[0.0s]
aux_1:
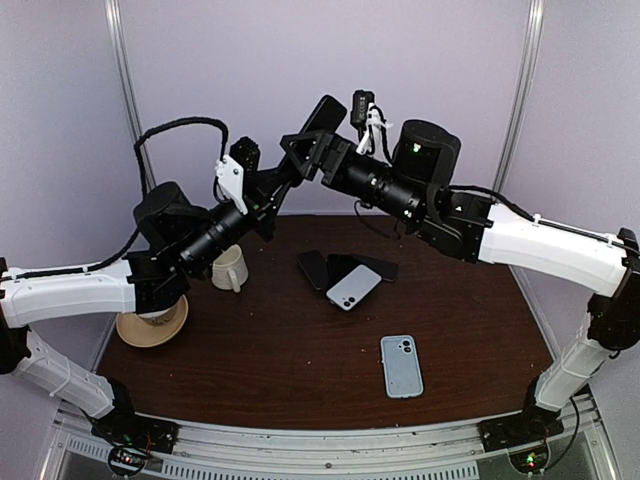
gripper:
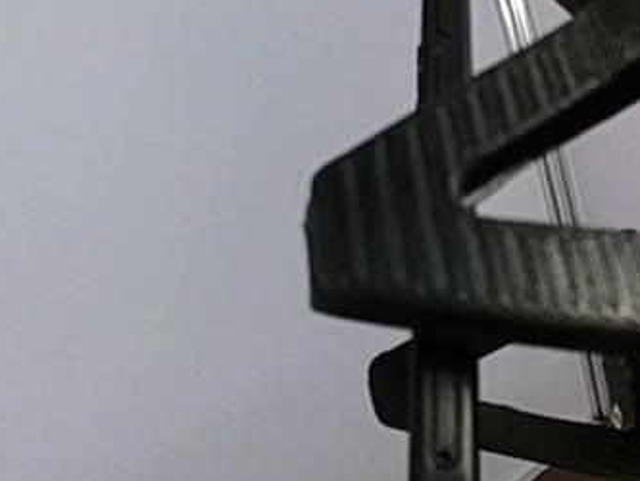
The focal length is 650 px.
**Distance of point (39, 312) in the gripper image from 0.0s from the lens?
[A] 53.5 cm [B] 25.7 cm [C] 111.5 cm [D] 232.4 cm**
A

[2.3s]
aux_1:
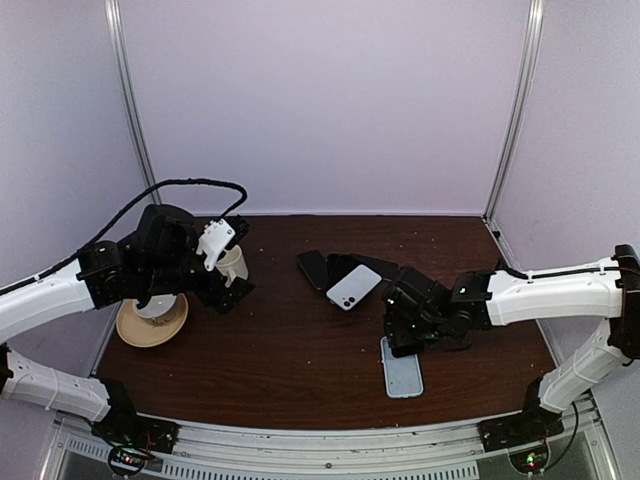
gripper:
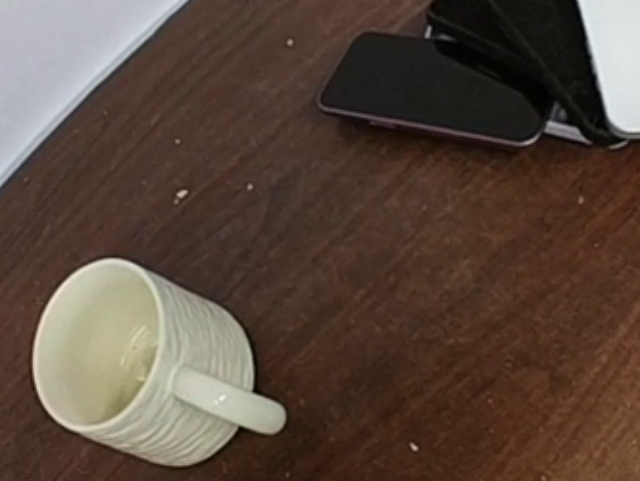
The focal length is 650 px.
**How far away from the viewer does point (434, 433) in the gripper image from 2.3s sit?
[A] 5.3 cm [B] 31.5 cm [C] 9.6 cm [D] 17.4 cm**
B

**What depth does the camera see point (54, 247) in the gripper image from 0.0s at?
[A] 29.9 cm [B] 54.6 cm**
B

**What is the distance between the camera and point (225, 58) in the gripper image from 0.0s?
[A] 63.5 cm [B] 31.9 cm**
A

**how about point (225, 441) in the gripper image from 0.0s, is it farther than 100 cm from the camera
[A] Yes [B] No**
B

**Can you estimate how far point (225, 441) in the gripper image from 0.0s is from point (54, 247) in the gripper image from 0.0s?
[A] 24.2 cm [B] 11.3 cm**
A

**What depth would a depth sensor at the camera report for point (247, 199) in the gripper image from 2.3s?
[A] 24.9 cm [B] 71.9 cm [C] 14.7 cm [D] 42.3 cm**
D

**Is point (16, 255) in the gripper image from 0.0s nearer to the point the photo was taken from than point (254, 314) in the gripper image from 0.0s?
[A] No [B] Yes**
B

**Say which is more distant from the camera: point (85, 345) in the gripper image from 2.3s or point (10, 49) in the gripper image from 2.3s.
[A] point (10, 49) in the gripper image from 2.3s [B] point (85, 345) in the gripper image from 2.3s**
A

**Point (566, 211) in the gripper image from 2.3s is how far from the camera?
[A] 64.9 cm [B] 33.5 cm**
B

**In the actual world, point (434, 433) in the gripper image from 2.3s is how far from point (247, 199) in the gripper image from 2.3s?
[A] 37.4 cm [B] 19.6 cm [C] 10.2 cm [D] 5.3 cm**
B

